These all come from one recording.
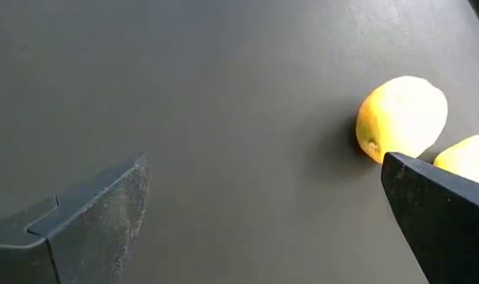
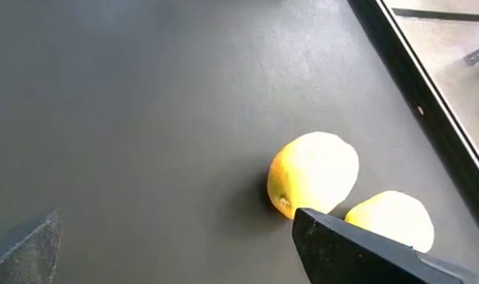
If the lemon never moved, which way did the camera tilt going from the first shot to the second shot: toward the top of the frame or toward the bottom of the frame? toward the top of the frame
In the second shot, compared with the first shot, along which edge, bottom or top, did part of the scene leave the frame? bottom
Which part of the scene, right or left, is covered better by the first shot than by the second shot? left
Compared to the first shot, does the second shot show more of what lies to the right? yes
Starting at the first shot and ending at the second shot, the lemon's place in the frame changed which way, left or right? left
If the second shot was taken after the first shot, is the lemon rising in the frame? no
